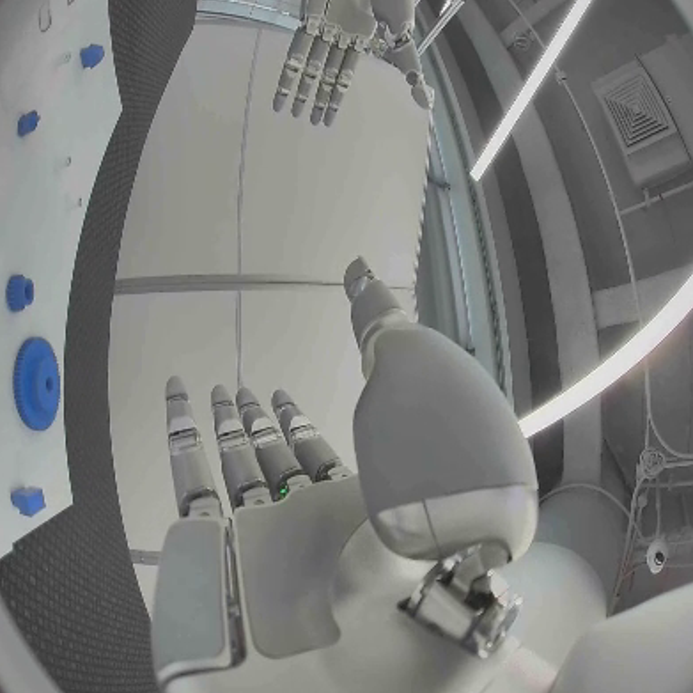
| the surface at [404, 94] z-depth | 1.005 meters |
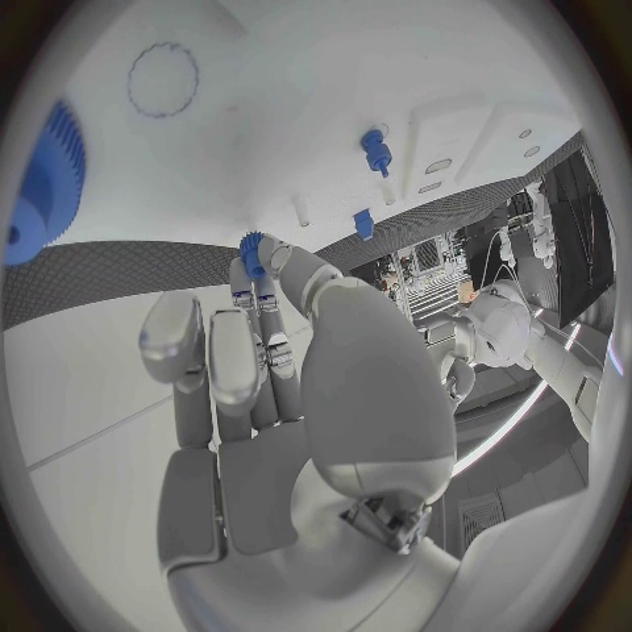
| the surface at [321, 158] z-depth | 0.087 meters |
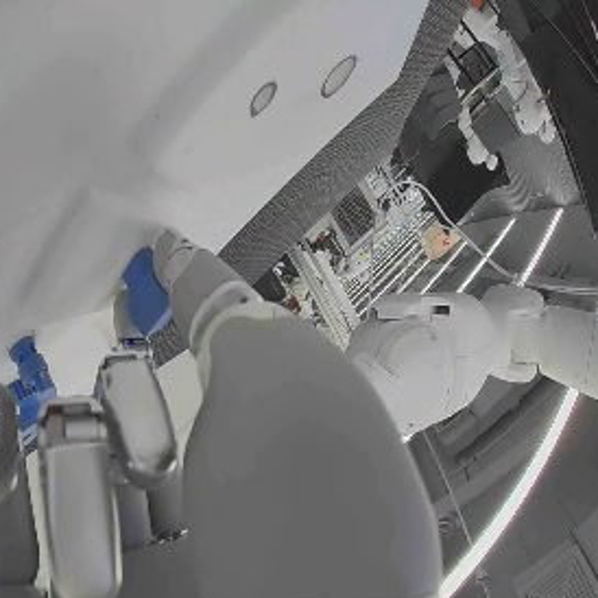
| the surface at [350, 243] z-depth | 3.118 meters |
